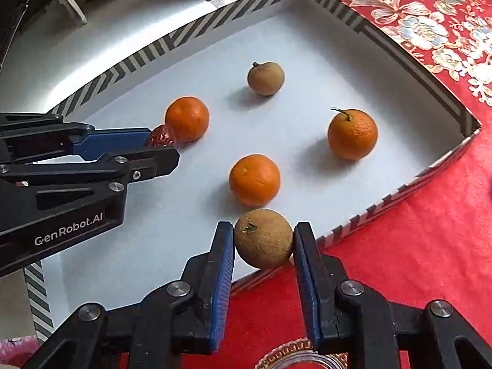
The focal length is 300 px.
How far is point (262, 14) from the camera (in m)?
0.278
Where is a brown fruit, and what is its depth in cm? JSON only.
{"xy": [261, 233], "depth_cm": 11.1}
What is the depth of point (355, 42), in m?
0.233
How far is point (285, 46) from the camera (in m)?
0.259
